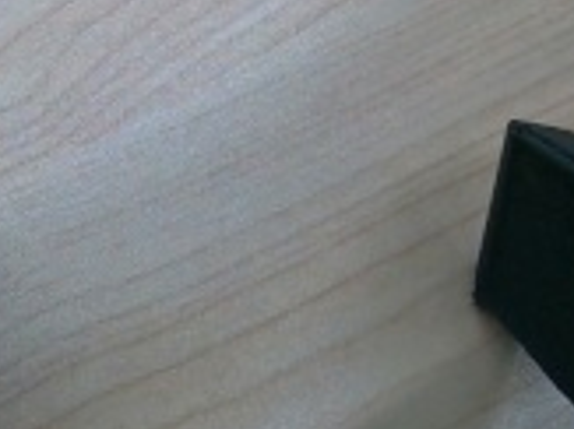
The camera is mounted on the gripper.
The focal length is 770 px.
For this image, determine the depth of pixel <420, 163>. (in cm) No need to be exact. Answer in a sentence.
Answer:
Looking through the camera, pixel <420, 163> is about 13 cm away.
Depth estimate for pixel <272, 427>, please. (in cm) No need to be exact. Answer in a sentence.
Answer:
The distance between the lens and pixel <272, 427> is 11 cm.
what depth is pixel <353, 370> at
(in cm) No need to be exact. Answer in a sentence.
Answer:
The picture puts pixel <353, 370> at a depth of 12 cm.
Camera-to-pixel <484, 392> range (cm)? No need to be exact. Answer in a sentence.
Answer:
The distance between the lens and pixel <484, 392> is 12 cm.
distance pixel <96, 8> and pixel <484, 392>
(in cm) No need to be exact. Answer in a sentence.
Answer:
The Euclidean distance from pixel <96, 8> to pixel <484, 392> measures 9 cm.
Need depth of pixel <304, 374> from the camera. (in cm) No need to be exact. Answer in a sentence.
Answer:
Along the camera's viewing axis, pixel <304, 374> is 12 cm out.
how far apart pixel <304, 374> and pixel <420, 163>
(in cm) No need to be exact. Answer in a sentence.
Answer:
Between pixel <304, 374> and pixel <420, 163>, the distance is 4 cm.
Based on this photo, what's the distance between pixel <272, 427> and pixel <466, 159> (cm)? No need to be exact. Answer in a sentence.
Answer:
The straight-line distance between pixel <272, 427> and pixel <466, 159> is 5 cm.
